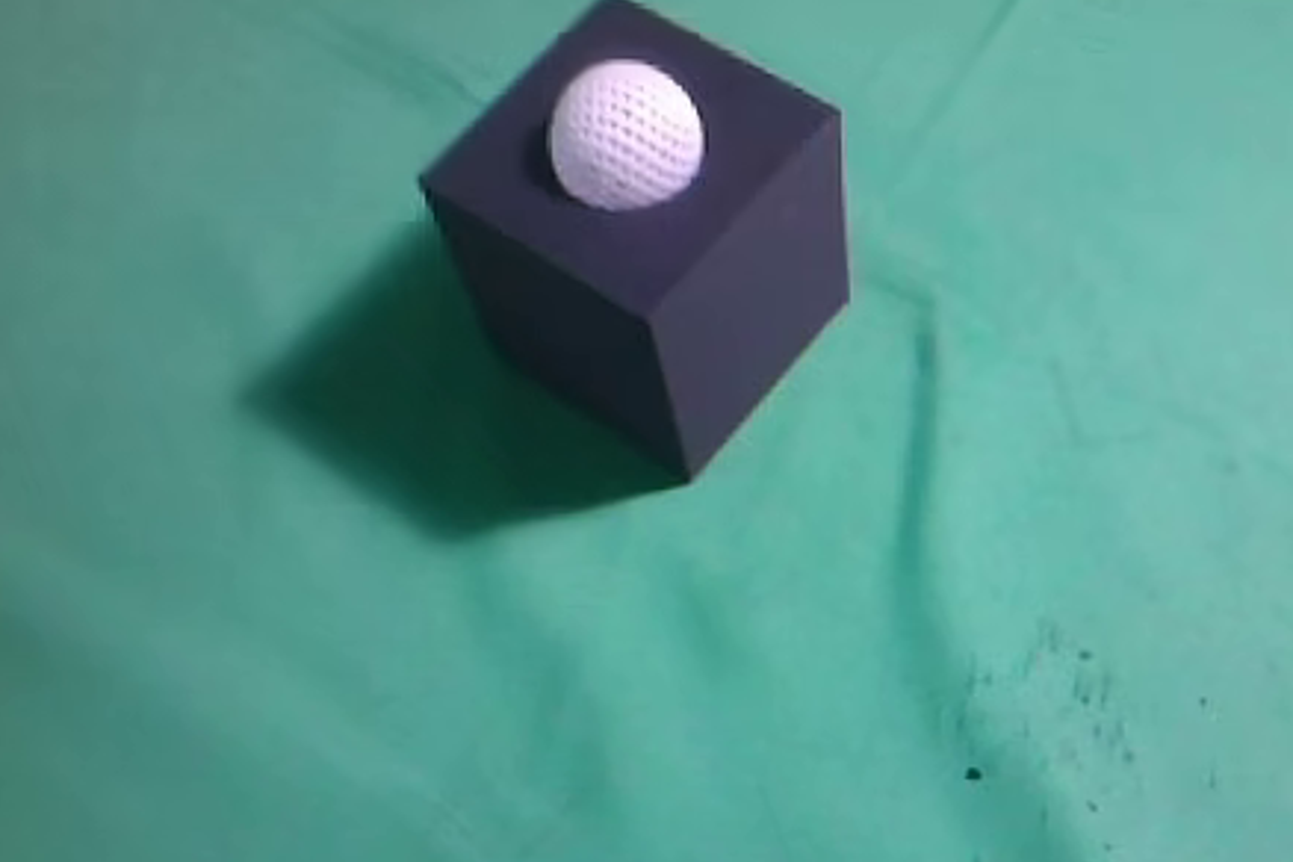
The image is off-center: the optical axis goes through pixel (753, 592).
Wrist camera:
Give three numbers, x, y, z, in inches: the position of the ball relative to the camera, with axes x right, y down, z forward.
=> [-1.2, -4.5, 14.3]
